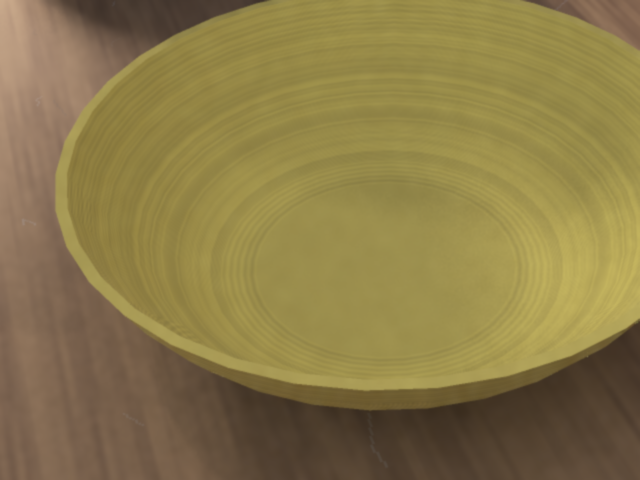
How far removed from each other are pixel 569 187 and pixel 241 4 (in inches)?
6.95

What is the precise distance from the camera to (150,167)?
336 millimetres

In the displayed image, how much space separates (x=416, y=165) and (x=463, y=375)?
0.13m

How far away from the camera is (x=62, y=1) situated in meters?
0.47

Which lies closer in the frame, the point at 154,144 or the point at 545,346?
the point at 545,346

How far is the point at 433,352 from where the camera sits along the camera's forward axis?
0.30m

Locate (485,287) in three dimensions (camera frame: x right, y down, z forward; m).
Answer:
(0.046, 0.013, 0.322)

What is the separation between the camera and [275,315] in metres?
0.32

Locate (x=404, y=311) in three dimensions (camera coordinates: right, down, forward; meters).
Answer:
(0.023, 0.020, 0.316)

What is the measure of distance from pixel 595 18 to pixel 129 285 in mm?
230

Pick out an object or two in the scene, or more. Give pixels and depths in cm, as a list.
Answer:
- bowl [367, 197]: 35.4 cm

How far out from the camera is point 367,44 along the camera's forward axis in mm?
370

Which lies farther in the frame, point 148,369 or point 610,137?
point 610,137

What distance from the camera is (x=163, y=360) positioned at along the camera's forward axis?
31.2 cm

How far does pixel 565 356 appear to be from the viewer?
0.799ft

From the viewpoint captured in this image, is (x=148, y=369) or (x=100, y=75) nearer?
(x=148, y=369)

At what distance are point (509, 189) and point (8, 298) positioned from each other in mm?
152

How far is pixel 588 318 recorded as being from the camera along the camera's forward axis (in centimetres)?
29.2
